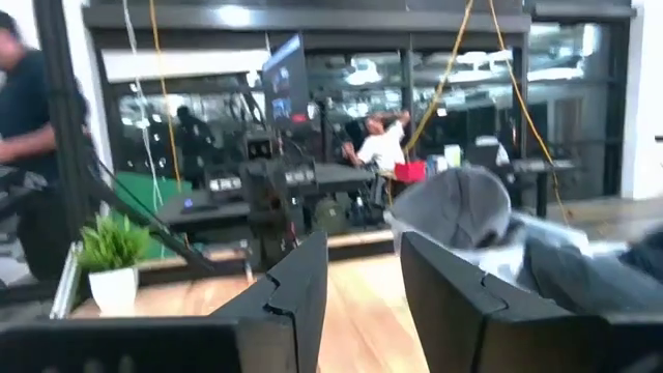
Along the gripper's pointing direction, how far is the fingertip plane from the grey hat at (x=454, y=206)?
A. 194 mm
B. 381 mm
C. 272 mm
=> B
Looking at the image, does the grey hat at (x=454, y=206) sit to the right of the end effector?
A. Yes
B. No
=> A
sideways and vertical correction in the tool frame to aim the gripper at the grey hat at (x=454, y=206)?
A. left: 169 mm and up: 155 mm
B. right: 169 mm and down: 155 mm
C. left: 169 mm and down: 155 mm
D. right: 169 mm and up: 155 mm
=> B
